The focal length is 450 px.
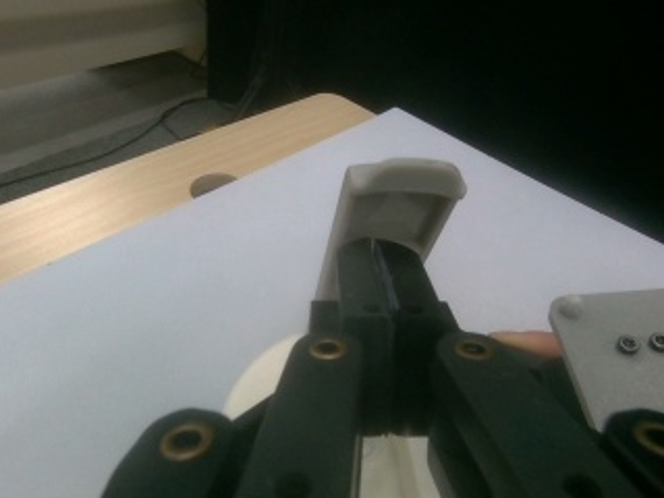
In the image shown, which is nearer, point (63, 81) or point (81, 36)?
point (81, 36)

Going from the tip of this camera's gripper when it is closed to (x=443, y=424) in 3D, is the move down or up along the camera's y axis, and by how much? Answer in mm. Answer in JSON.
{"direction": "down", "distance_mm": 21}

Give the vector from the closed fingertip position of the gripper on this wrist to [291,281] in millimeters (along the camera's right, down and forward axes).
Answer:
(-37, 15, 204)

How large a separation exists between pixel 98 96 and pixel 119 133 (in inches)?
10.98

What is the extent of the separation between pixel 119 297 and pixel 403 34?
930mm

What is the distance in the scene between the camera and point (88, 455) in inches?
8.51

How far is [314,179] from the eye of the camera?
1.349ft

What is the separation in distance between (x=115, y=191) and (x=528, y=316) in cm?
35.1

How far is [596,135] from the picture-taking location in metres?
0.792

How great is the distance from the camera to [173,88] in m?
1.869

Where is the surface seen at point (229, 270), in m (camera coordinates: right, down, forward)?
(-0.072, 0.015, 0.316)

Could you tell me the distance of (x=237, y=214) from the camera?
0.359 m

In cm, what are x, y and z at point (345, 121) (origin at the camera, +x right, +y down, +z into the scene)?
(1.6, -15.4, 54.3)

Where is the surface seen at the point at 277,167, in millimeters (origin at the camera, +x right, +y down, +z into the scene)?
(-51, -76, 416)

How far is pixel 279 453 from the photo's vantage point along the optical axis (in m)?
0.052

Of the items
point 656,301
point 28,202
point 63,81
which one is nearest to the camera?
point 656,301

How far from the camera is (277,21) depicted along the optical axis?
52.30 inches

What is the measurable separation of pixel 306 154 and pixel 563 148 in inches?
24.13

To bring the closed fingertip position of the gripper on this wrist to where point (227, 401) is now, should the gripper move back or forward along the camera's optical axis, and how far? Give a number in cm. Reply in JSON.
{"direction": "forward", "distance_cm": 13.1}

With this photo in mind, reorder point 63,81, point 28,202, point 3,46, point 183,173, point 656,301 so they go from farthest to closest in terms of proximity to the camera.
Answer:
point 63,81, point 3,46, point 183,173, point 28,202, point 656,301

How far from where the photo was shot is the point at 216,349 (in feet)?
0.884

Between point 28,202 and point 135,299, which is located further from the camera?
point 28,202

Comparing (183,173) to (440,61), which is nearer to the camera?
(183,173)

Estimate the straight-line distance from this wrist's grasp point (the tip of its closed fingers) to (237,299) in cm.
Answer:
20.0

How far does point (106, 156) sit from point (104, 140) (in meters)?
0.096

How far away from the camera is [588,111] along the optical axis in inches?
30.97

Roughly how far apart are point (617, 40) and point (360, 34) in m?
0.573
